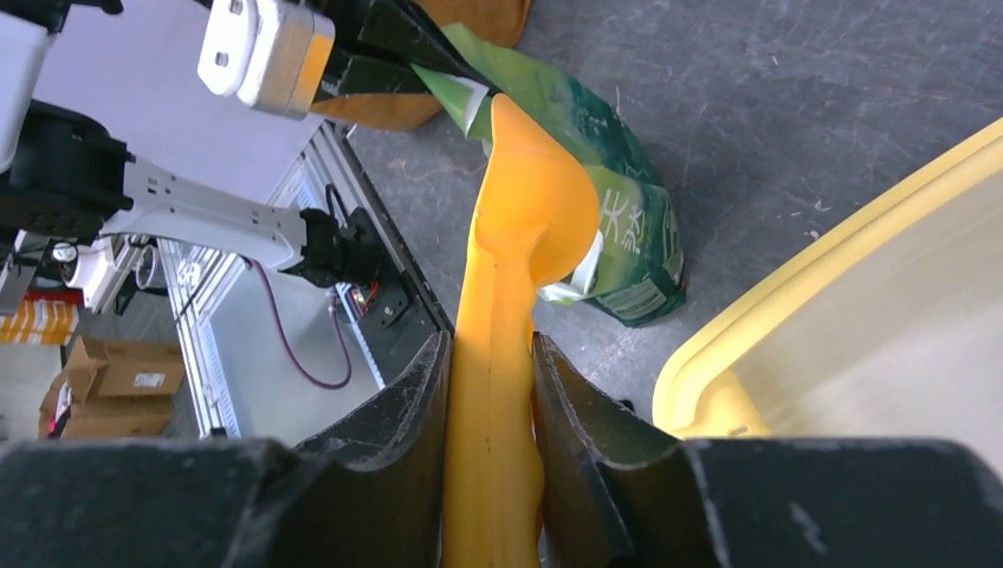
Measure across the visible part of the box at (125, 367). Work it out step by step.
Actual span: about 26.0 cm
Edges: (125, 342), (125, 395)
Span in the image = 395 - 342 = 53 px
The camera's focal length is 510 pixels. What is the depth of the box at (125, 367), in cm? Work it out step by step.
Depth = focal length * actual span / span in the image = 510 * 26.0 / 53 = 250.2 cm
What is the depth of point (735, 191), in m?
0.468
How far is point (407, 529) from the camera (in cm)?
6.7
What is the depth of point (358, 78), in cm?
25.3
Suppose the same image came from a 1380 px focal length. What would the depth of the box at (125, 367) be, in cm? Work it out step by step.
Depth = focal length * actual span / span in the image = 1380 * 26.0 / 53 = 677.0 cm
